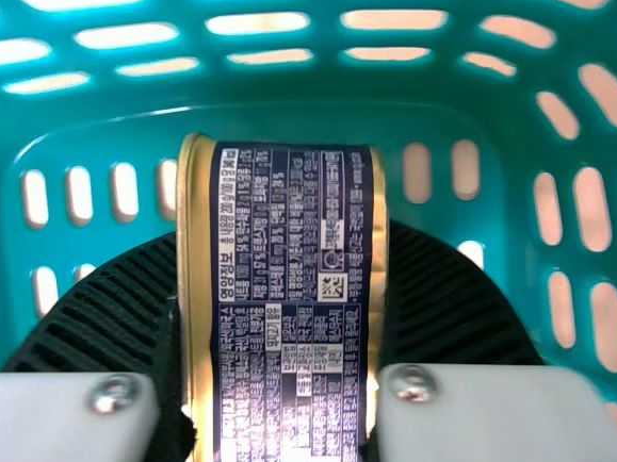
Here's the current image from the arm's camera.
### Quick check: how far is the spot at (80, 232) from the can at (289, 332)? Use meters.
0.110 meters

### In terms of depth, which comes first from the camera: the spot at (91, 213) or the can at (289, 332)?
The can at (289, 332), by the look of it.

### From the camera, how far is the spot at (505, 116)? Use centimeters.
Somewhere near 14.9 centimeters.

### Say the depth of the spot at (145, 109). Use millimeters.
Roughly 157 millimeters.

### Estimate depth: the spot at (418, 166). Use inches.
6.2 inches, roughly.

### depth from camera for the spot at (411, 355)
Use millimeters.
It's 82 millimeters away.

